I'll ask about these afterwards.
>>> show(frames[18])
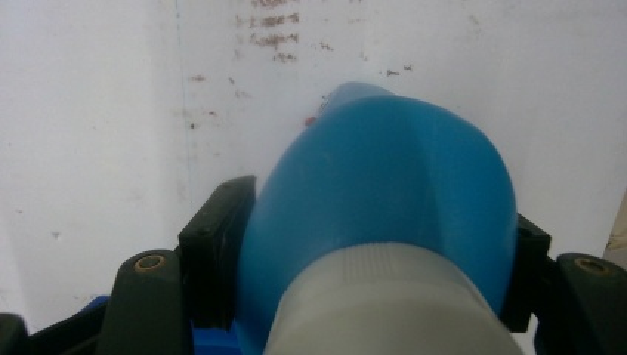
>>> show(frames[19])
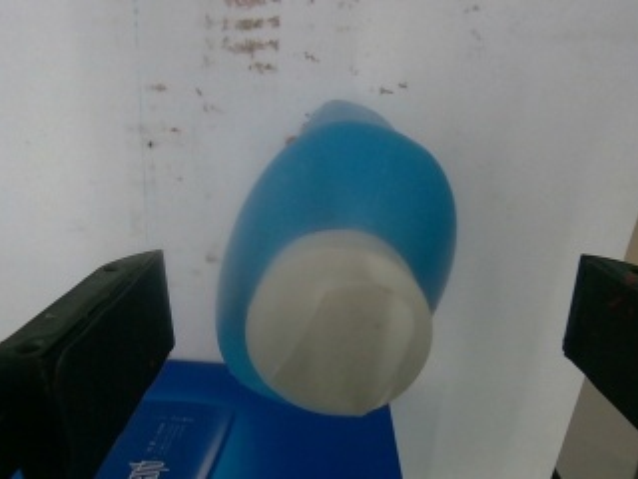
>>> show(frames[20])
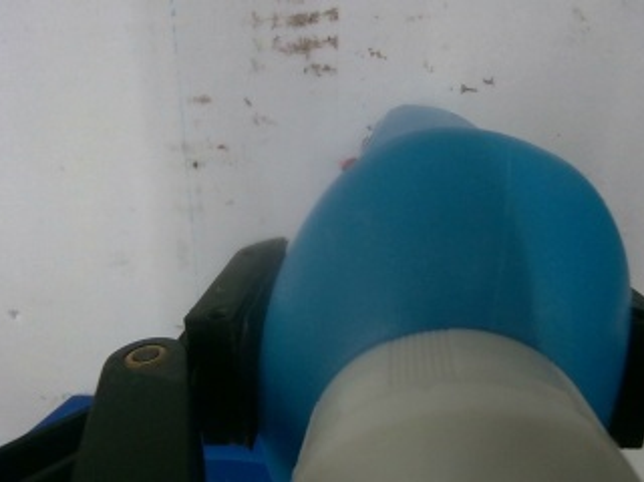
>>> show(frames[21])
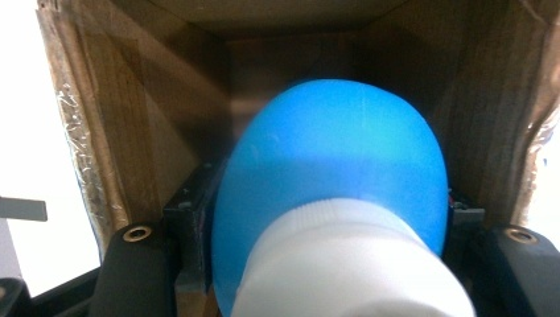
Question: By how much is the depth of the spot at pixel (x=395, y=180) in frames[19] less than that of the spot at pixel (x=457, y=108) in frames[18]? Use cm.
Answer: 12.4cm

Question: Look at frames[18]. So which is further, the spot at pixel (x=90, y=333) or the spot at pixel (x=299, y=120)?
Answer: The spot at pixel (x=299, y=120)

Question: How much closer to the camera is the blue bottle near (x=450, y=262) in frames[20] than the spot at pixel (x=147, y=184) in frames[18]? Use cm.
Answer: 16.9cm

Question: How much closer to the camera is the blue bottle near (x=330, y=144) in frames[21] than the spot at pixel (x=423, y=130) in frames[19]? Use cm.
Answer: 19.2cm

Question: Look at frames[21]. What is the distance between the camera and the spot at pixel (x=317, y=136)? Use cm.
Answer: 6.5cm

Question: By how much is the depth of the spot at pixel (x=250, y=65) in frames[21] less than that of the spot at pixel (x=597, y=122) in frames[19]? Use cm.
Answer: 3.7cm

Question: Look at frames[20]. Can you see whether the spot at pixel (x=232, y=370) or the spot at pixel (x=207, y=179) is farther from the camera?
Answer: The spot at pixel (x=207, y=179)

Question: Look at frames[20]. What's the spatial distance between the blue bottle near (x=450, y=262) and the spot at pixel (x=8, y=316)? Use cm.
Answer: 28.7cm

